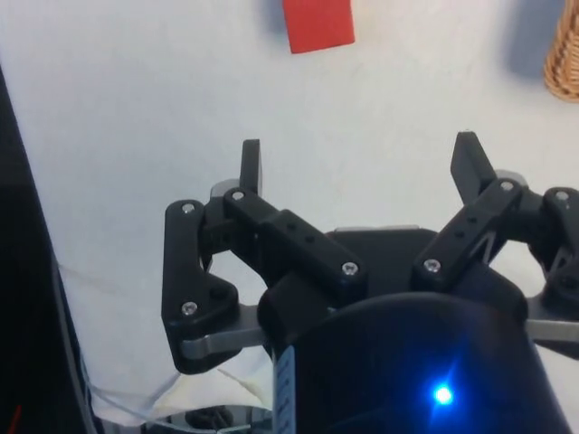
Camera distance of pixel column 163, row 182? I need it in cm.
56.1
Could you estimate how far the cube located at column 317, row 23 is from the camera? I need it in cm.
40.8
Depth estimate for pixel column 255, row 30, please. I need it in cm.
46.3
